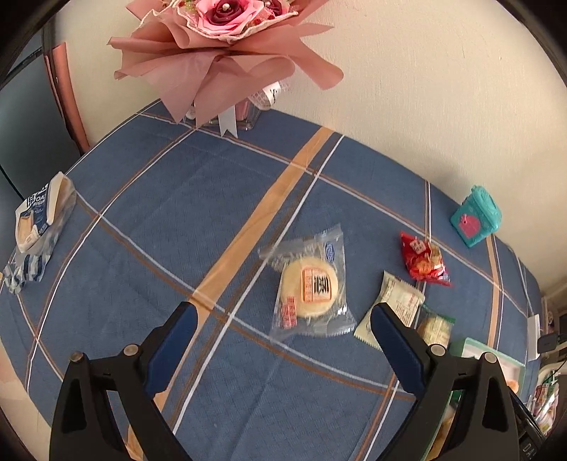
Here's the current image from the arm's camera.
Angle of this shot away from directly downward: 32°
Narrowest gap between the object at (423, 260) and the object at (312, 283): 9.9 cm
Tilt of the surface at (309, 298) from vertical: 61°
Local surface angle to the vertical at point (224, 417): 90°
